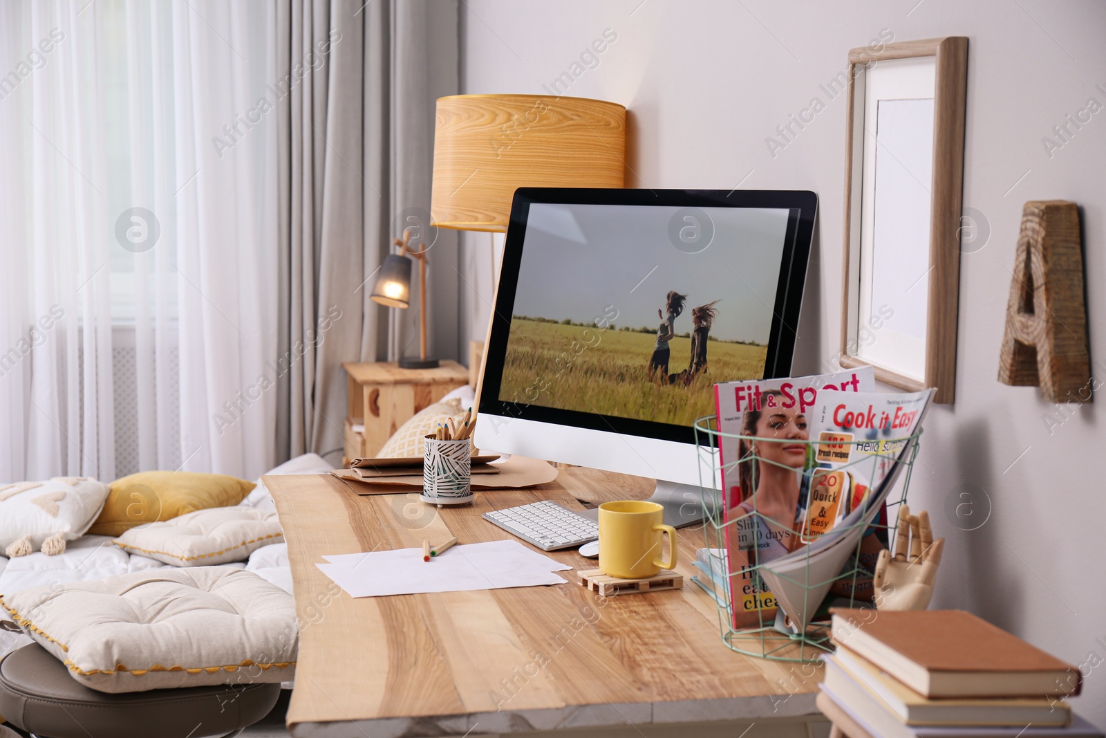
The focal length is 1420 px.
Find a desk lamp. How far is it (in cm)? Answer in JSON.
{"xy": [401, 292], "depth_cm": 404.2}
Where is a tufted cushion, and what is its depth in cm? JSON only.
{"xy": [204, 537], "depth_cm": 306.8}
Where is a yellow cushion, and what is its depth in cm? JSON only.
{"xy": [166, 498], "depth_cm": 327.5}
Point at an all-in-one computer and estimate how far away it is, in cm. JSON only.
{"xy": [639, 324], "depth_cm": 226.5}
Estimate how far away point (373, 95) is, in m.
4.334
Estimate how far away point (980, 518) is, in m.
1.778
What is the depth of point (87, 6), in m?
4.149
